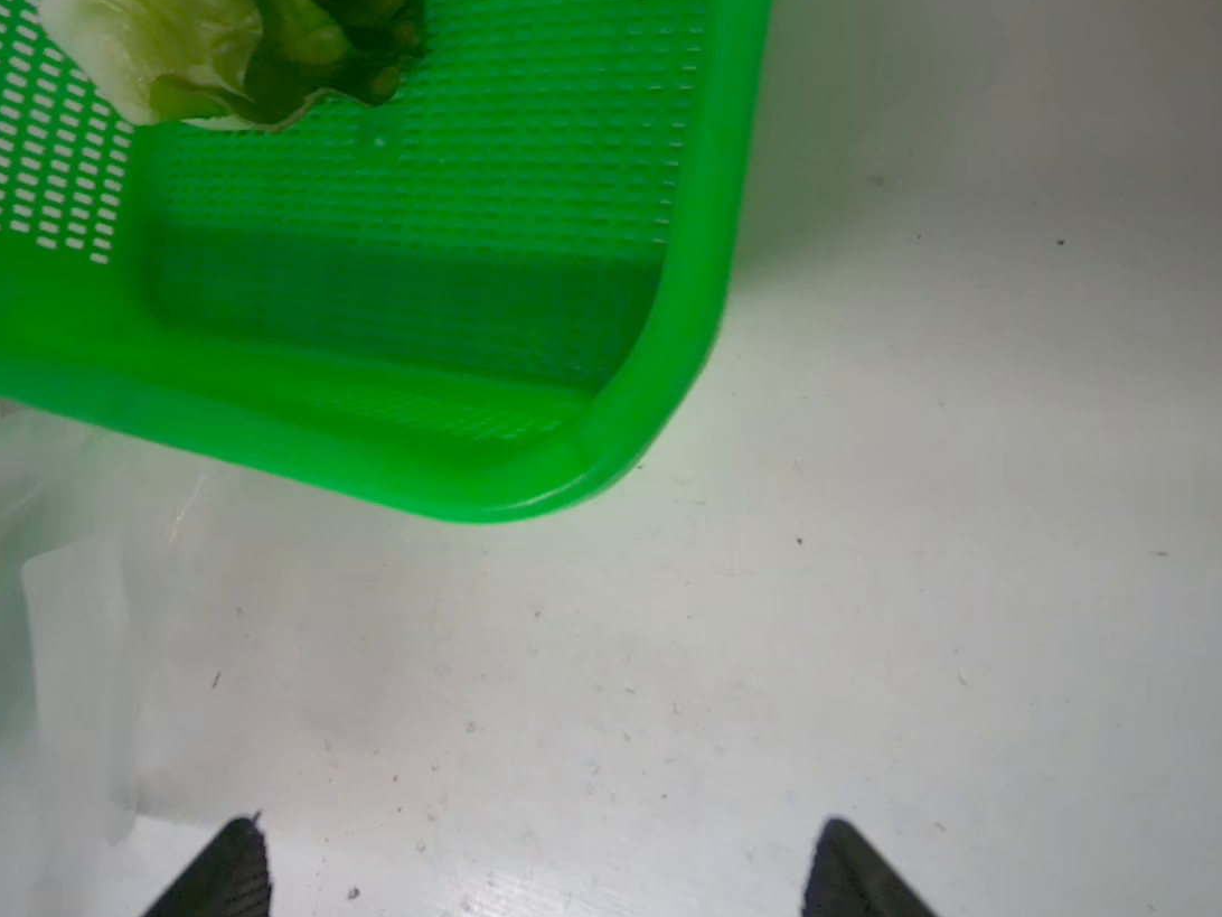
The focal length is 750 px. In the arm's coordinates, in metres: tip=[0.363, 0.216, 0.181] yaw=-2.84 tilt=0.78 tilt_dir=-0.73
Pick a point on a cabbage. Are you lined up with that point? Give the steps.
Cabbage: pixel (231, 2)
Spot straight below the gripper: (765, 691)
Error right in the image ≈ -0.151 m
Error up in the image ≈ 0.212 m
Image right, in the arm's axes = (cos(yaw), sin(yaw)) = (cos(-2.84), sin(-2.84)) = (-0.955, -0.297)
Image up, in the arm's axes = (-sin(yaw), cos(yaw)) = (0.297, -0.955)
Move = error right × image right + error up × image up = -0.151 × (-0.955, -0.297) + 0.212 × (0.297, -0.955) = (0.207, -0.158) m
New position = tip + move = (0.363, 0.216) + (0.207, -0.158) = (0.570, 0.058) m
Length of the move = √(0.207² + (-0.158)²) = 0.260 m
Lined up (within 0.02 m)? 0.260 ≥ 0.02, so no
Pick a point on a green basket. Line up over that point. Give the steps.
Green basket: pixel (403, 301)
Spot straight below the gripper: (765, 691)
Error right in the image ≈ -0.141 m
Error up in the image ≈ 0.139 m
Image right, in the arm's axes = (cos(yaw), sin(yaw)) = (cos(-2.84), sin(-2.84)) = (-0.955, -0.297)
Image up, in the arm's axes = (-sin(yaw), cos(yaw)) = (0.297, -0.955)
Move = error right × image right + error up × image up = -0.141 × (-0.955, -0.297) + 0.139 × (0.297, -0.955) = (0.176, -0.091) m
New position = tip + move = (0.363, 0.216) + (0.176, -0.091) = (0.539, 0.125) m
Length of the move = √(0.176² + (-0.091)²) = 0.198 m
Lined up before the move (within 0.02 m)? 0.198 ≥ 0.02, so no
